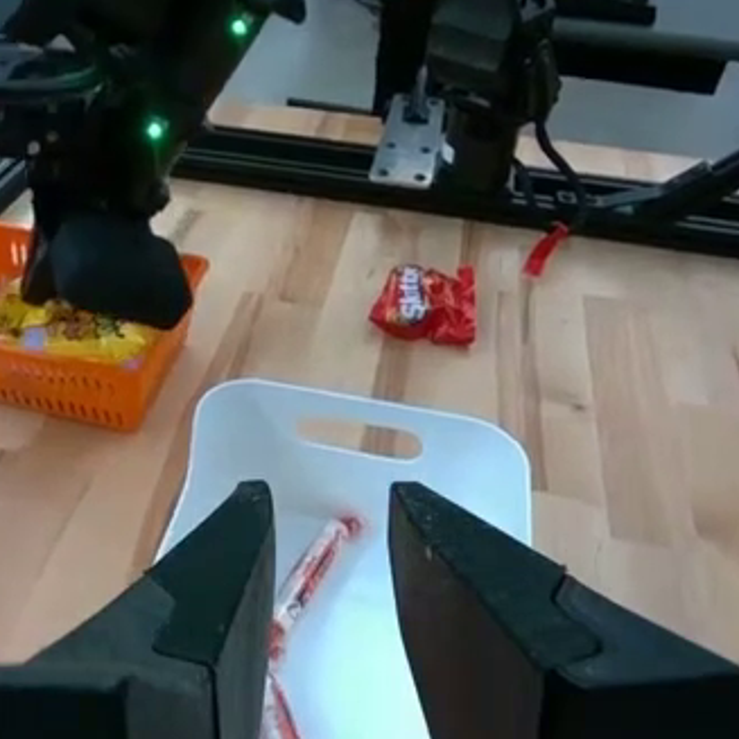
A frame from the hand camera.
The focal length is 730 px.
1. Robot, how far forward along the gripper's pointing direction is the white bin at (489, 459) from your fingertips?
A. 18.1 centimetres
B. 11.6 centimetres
A
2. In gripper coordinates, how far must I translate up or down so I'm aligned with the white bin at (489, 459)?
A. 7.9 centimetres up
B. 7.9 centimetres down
B
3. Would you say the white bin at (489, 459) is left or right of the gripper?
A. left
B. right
B
